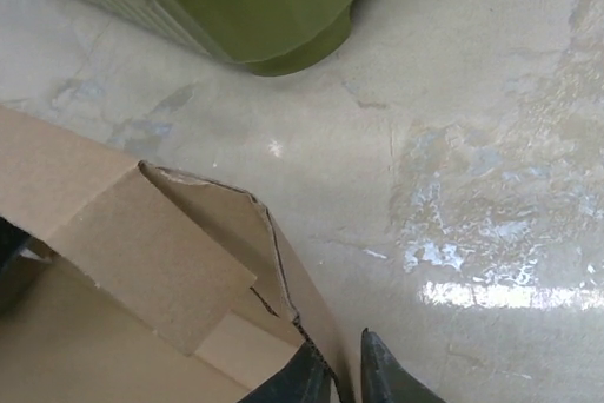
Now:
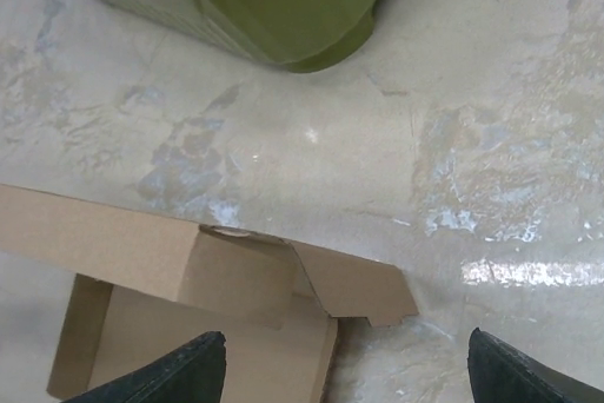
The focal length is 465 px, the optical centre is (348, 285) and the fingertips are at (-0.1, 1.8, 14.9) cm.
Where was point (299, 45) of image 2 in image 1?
[265, 43]
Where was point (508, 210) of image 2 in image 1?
[500, 246]
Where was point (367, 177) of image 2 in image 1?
[338, 199]
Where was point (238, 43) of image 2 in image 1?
[193, 36]
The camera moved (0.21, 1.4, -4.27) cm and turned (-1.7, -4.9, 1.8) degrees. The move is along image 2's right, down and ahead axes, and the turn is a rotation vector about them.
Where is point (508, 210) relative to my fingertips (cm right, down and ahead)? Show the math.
Match in image 1: (500, 246)
Lens distortion: small
Corrected for the turn = (500, 246) rotated by (1.7, 4.9, -1.8) degrees = (544, 225)
Parallax in x = 544 - 508 = 36 px
Pixels from centre = 544 - 348 = 196 px
Depth = (focal length * move right - pixels from centre * move ahead) / parallax = (465 * 0.21 - 196 * (-4.27)) / 36 = (97.65 - (-836.92)) / 36 = 934.57 / 36 = 26.0 cm
Right of the camera = (x - centre x) * depth / focal length = (508 - 348) * 26.0 / 465 = 8.9 cm
Down from the camera = (y - centre y) * depth / focal length = (210 - 285) * 26.0 / 465 = -4.2 cm
From the fingertips = (right, down, depth) - fingertips = (8.9, -4.2, 26.0) - (-0.1, 1.8, 14.9) = (9.0, -6.0, 11.1) cm
Would the fingertips close on that exact spot? no
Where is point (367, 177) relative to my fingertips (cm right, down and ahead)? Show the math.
Match in image 1: (338, 199)
Lens distortion: small
Corrected for the turn = (338, 199) rotated by (1.7, 4.9, -1.8) degrees = (375, 184)
Parallax in x = 375 - 367 = 8 px, too small to triangulate
Estimated depth ≈ 29.5 cm
Right of the camera = (x - centre x) * depth / focal length = (367 - 348) * 29.5 / 465 = 1.2 cm
Down from the camera = (y - centre y) * depth / focal length = (177 - 285) * 29.5 / 465 = -6.9 cm
From the fingertips = (right, down, depth) - fingertips = (1.2, -6.9, 29.5) - (-0.1, 1.8, 14.9) = (1.3, -8.7, 14.6) cm
Would the fingertips close on that exact spot? no
